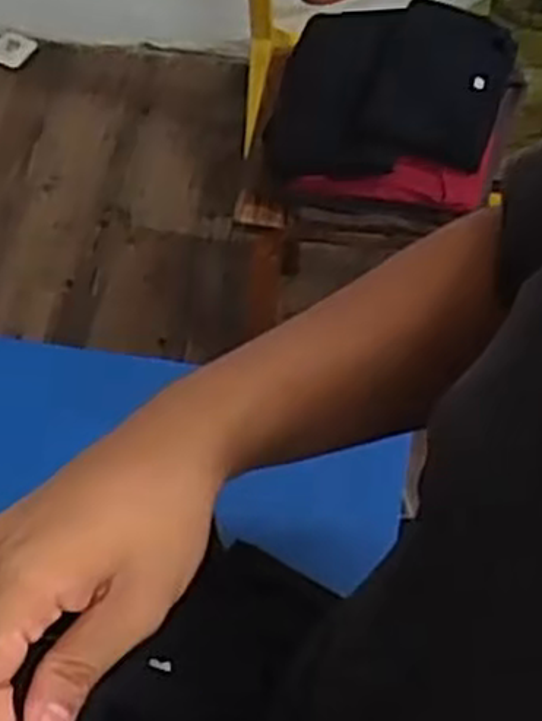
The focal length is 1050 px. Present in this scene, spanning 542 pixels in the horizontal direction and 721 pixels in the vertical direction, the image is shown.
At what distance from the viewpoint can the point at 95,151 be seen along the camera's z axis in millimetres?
2157

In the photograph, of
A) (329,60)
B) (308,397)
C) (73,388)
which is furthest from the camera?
(329,60)

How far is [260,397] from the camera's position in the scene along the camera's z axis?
44.7cm

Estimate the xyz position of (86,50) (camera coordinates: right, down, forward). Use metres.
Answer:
(-0.385, -0.647, 2.181)

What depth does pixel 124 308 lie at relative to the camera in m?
1.863

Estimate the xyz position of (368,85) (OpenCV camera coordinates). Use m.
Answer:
(0.117, -0.331, 1.267)

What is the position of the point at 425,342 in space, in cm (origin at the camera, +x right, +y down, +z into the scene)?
(7.1, -0.8, 48.4)

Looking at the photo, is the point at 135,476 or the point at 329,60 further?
the point at 329,60

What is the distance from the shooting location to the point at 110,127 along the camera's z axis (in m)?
2.173

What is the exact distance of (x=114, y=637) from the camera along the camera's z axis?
1.318 ft

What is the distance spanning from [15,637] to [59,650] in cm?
2.1

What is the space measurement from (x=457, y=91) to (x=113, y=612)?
99.5 centimetres

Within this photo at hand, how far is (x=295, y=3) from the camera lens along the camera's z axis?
193.7 centimetres

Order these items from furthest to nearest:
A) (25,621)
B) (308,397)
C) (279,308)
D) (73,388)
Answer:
(279,308)
(73,388)
(308,397)
(25,621)

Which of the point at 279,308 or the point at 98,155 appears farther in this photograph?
the point at 98,155

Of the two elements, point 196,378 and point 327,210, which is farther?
point 327,210

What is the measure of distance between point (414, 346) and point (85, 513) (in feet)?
0.567

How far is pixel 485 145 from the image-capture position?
1.259 meters

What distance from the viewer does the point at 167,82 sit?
85.66 inches

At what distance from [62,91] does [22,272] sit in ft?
1.555

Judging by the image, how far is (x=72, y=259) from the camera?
196.5 cm

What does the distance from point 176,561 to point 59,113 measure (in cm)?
187.5

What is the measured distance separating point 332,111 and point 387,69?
0.087 metres
